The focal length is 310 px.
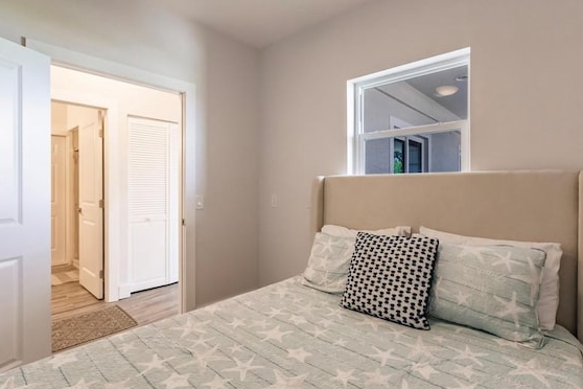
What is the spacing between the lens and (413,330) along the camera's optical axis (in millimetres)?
1385

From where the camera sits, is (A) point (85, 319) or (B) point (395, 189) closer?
(B) point (395, 189)

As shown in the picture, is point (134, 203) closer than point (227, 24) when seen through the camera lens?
No

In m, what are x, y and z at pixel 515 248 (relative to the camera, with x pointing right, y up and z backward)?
(1.04, -0.25, -1.39)

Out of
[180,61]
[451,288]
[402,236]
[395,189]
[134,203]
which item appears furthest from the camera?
[134,203]

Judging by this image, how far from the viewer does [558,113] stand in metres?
1.59

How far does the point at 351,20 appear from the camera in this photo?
2458 millimetres

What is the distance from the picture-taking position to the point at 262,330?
4.65 feet

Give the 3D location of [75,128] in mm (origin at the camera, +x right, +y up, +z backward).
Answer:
(-2818, 871, -4185)

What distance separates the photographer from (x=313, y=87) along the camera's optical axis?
8.97ft

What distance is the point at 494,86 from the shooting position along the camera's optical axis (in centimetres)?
179

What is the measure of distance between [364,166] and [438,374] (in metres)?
1.70

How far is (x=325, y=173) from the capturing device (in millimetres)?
2653

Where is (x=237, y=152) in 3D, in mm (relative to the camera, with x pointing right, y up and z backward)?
(-531, 423, -3118)

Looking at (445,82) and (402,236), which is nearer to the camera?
(402,236)

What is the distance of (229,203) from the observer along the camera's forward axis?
3.06 meters

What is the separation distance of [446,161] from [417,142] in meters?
0.26

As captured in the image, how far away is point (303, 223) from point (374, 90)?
51.2 inches

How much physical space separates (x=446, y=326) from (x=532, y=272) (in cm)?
44

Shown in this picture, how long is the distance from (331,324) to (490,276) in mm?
744

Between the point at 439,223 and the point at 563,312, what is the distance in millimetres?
710

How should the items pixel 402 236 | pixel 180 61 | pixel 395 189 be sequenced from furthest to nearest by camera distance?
pixel 180 61
pixel 395 189
pixel 402 236

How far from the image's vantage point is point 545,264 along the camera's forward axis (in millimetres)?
1413
